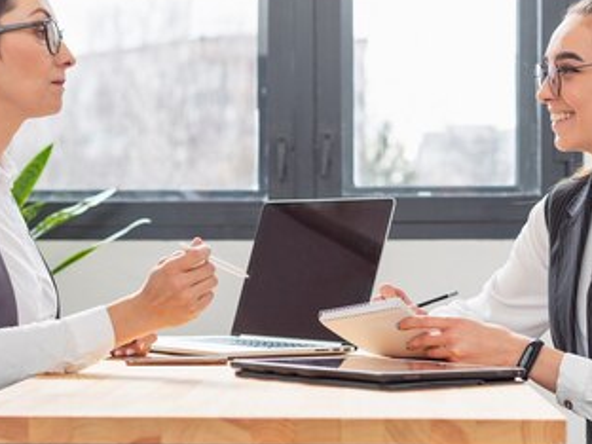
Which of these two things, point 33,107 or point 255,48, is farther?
point 255,48

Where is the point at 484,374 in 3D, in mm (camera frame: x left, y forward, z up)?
(-236, 1751, -191)

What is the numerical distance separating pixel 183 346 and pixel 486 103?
1.45 meters

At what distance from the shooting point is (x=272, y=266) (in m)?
2.39

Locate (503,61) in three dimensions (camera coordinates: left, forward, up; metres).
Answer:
(-0.51, 3.43, 0.39)

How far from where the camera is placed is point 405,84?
3.44 m

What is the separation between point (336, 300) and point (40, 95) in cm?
58

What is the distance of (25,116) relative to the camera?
218 centimetres

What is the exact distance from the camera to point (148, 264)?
336 cm

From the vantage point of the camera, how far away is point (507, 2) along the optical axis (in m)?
3.42

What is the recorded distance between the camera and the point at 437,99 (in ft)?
11.3

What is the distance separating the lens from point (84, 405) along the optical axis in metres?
1.56

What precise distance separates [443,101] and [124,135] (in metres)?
0.79

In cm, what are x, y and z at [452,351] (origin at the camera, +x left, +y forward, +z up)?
(-21, 189, -18)

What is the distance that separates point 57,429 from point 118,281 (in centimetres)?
190

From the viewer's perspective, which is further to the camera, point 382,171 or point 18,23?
point 382,171

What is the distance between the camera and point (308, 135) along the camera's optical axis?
11.1 ft

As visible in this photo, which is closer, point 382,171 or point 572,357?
point 572,357

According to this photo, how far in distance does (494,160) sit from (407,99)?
260 millimetres

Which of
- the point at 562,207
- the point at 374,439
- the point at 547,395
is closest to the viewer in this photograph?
the point at 374,439

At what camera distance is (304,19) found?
3.37 metres

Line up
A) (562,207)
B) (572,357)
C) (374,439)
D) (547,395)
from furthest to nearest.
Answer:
(547,395), (562,207), (572,357), (374,439)

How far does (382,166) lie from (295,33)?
39cm
